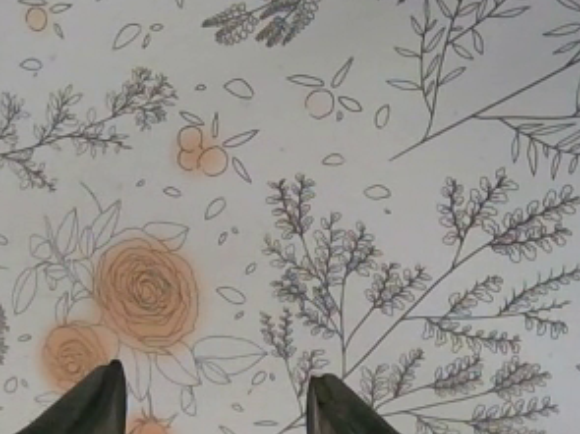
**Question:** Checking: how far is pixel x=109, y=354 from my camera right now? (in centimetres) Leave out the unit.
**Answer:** 26.2

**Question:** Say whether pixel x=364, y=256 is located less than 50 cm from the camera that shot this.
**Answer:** yes

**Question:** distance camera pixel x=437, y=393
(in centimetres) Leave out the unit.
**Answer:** 22.8

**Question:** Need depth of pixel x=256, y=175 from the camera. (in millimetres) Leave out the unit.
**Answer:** 230

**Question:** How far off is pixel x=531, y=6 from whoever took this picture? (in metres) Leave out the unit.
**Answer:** 0.198

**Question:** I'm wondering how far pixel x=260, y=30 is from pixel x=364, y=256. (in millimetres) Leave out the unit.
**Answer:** 70

